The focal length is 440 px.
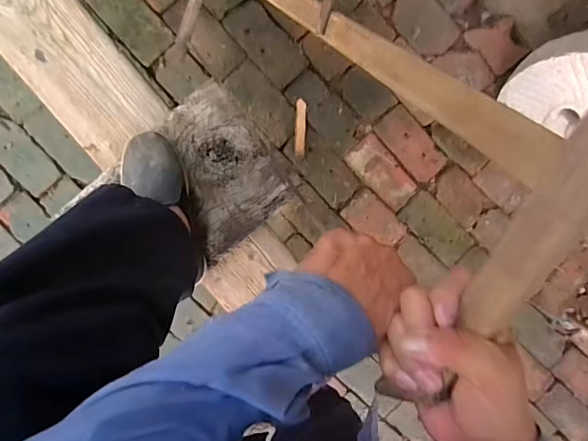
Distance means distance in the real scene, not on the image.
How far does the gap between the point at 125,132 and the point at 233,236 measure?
253 millimetres

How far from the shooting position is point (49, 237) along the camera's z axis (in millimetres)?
427

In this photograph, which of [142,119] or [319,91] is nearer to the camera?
[142,119]

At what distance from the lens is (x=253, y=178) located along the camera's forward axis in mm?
752

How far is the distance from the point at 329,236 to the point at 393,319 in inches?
3.08

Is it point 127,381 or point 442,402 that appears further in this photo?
point 442,402

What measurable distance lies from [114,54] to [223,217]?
32.4cm

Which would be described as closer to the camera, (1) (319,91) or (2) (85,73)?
(2) (85,73)

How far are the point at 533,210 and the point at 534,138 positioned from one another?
4.7 cm

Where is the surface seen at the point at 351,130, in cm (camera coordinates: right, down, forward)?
(16.6, -25.9, 127.7)

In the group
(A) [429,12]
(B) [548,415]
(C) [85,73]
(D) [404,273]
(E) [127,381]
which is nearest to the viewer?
(E) [127,381]

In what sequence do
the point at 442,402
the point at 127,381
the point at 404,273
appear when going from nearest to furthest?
the point at 127,381 < the point at 442,402 < the point at 404,273

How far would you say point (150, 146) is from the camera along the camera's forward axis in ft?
2.28

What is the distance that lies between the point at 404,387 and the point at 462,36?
1.15 m

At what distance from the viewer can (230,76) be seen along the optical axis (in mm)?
1226

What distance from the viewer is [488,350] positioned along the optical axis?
27.3cm

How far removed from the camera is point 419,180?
4.286ft

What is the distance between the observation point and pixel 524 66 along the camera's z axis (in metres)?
1.06

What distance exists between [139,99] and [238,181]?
21.5 centimetres

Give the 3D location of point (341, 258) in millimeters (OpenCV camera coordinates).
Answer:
(36, 28, 332)

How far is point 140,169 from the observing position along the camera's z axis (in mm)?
692

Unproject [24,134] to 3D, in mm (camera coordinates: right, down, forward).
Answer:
(-732, -234, 1207)

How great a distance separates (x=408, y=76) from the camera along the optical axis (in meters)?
0.37
